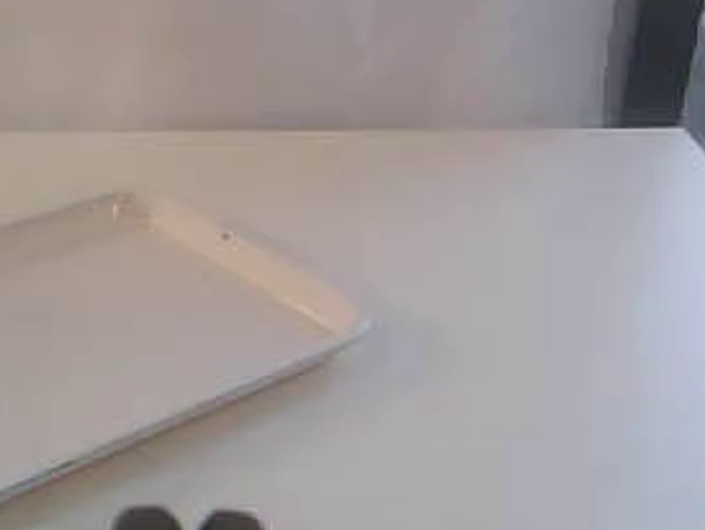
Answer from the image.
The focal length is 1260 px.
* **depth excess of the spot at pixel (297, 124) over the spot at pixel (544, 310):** 18.0 centimeters
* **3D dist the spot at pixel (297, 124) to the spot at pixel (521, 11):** 13.8 centimeters
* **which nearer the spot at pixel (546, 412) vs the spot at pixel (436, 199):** The spot at pixel (546, 412)
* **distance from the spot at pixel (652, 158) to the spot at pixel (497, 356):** 24.4 centimeters
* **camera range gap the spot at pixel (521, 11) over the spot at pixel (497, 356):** 20.5 centimeters
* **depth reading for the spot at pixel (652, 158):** 72.9 centimeters
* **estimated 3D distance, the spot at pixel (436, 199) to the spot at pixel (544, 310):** 12.0 centimeters
